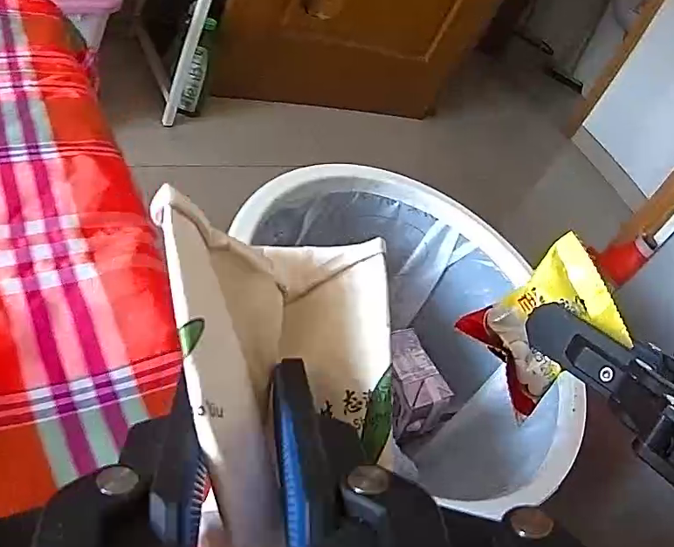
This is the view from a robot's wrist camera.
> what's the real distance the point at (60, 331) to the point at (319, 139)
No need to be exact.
Looks like 122 centimetres.
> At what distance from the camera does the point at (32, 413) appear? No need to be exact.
The camera is 17 centimetres from the point at (32, 413).
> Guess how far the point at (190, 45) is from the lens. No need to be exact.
Its depth is about 98 centimetres.
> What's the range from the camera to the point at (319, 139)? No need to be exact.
Approximately 135 centimetres.
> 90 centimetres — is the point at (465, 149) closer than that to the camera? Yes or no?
No.
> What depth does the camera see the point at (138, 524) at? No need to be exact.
Around 7 centimetres.
